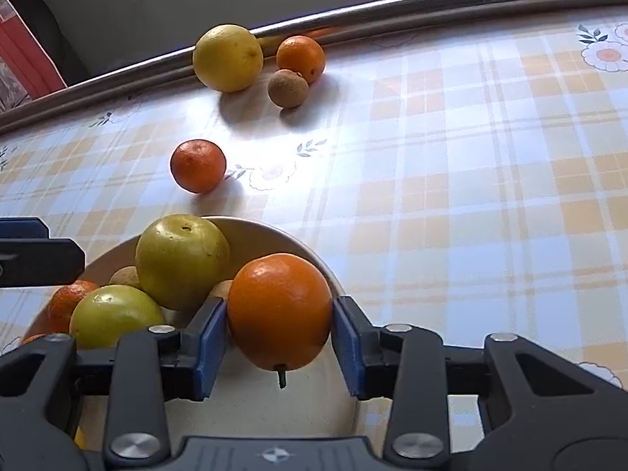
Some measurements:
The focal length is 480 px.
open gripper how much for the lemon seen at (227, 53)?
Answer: I'd estimate 57 millimeters.
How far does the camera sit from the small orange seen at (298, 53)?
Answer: 341 millimeters from the camera.
